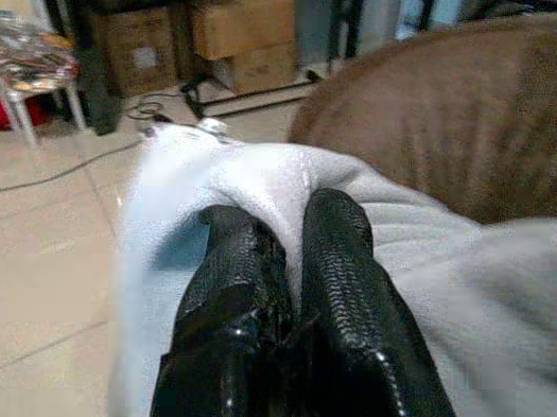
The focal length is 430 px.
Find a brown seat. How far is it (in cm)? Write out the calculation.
Position in the image: (467, 113)
Edge pixels: (436, 31), (436, 197)
Apparent size = 197 - 31 = 166 px
Actual size ≈ 25.9 cm
Distance from the camera = focal length · actual size / apparent size = 430 · 25.9 / 166 = 67.1 cm
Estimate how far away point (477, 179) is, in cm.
63.8
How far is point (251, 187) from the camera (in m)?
0.08
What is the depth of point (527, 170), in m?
0.59
